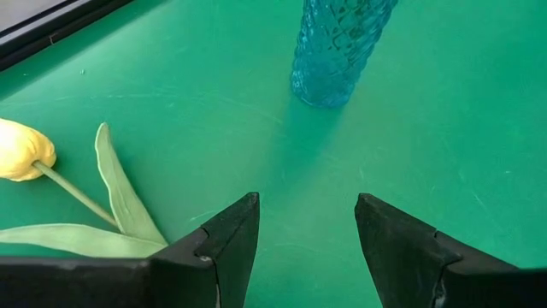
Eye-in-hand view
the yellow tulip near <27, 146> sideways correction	154 millimetres left
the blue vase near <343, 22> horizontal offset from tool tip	27 millimetres right
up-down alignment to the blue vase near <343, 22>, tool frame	73 millimetres up
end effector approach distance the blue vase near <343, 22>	75 millimetres
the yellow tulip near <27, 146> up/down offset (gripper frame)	7 millimetres up
